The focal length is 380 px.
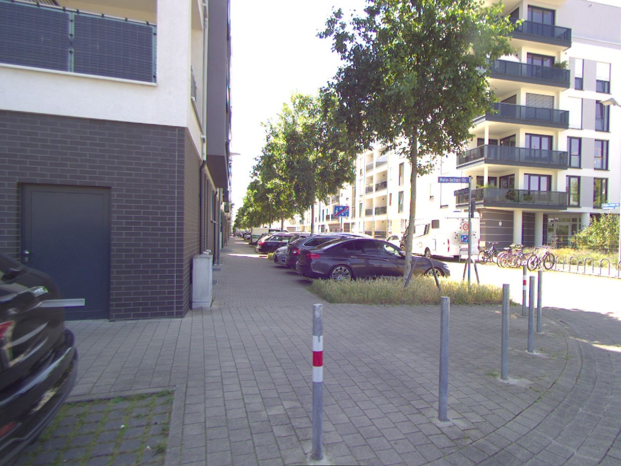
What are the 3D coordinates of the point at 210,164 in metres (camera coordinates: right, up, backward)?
(-2.92, 1.92, -11.41)

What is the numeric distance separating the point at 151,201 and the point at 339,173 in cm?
1567

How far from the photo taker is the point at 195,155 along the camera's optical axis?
879cm

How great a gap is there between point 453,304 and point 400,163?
34789mm

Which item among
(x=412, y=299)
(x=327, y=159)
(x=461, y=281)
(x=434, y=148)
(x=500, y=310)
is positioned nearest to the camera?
(x=500, y=310)

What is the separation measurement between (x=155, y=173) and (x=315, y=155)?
52.7 feet

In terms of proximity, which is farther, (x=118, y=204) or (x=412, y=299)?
(x=412, y=299)

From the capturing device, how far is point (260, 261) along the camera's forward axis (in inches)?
673

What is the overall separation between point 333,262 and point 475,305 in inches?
161

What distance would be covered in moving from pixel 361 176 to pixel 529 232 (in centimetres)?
2535

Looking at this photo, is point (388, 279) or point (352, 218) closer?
point (388, 279)

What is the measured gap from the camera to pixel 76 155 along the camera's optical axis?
5905 millimetres

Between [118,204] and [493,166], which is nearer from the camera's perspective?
[118,204]

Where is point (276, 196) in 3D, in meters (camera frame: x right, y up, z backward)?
(-1.92, 2.01, -22.10)

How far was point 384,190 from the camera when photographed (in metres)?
44.5

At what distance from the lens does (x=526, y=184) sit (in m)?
27.6

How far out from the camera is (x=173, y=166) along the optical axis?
6.28m

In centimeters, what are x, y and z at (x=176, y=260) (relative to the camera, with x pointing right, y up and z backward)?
(-216, -43, -628)

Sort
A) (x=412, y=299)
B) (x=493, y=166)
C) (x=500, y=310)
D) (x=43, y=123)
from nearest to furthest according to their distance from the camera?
(x=43, y=123), (x=500, y=310), (x=412, y=299), (x=493, y=166)

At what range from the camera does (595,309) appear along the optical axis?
7.82 metres

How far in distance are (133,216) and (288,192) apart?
16.9 meters

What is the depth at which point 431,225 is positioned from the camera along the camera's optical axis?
2306 centimetres

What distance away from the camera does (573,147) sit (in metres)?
28.7
